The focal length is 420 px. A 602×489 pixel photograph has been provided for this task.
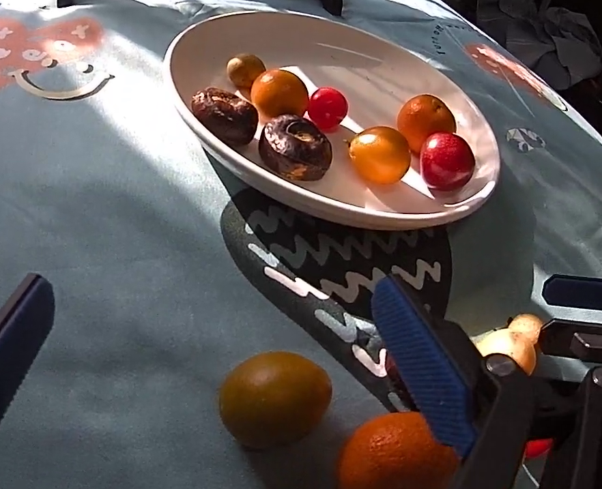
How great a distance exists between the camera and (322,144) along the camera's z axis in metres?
0.242

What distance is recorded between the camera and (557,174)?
343 mm

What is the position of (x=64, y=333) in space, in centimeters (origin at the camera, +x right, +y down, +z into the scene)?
(-9.8, 4.2, 15.7)

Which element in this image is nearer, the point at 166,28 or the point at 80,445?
the point at 80,445

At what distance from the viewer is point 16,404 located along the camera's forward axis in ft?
0.430

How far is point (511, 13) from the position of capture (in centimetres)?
104.2

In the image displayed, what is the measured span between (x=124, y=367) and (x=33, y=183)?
0.117 metres

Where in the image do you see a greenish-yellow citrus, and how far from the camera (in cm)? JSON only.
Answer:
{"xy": [275, 399], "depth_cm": 13.9}

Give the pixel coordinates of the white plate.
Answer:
[475,191]

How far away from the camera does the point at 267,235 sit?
0.744 feet

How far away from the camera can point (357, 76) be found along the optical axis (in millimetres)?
363

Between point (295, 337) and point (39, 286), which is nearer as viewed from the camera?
point (39, 286)

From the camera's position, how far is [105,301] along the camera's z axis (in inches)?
6.81

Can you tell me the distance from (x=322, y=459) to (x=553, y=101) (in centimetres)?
55.3

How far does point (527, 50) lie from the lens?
0.973 m

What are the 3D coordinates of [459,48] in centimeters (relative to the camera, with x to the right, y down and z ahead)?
(22.6, -24.7, 49.5)

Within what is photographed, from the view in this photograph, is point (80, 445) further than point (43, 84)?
No

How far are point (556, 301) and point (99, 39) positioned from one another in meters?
0.401

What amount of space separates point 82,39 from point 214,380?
305 mm

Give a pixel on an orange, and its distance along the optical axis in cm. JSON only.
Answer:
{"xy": [396, 464], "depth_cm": 13.1}
